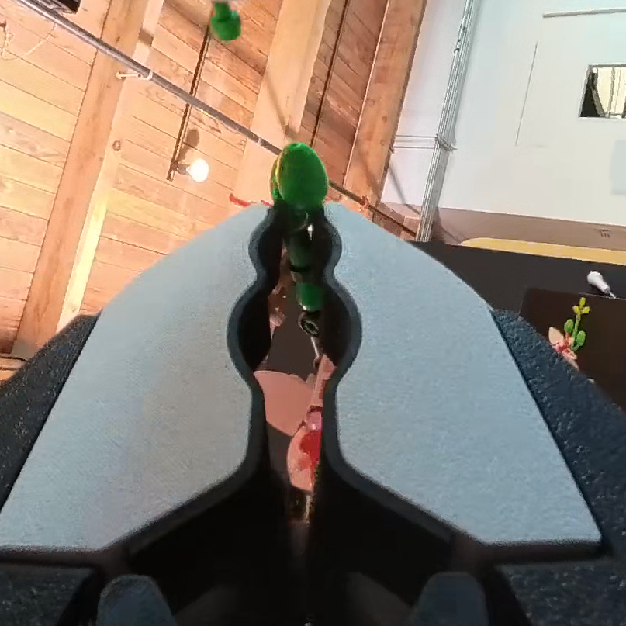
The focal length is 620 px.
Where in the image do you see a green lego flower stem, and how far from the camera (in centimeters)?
(300,235), 12.7 centimeters

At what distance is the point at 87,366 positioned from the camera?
8.6 cm

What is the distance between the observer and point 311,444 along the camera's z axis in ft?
1.528

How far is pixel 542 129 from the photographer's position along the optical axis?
4.852m

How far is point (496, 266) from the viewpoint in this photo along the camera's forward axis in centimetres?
55.5

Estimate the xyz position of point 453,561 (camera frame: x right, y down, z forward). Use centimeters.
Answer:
(1.4, 2.5, 6.7)

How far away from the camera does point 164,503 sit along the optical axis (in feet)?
0.230

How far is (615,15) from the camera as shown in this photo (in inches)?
183.36

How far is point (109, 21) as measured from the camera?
9.387 feet

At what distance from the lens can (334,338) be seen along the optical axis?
105 millimetres
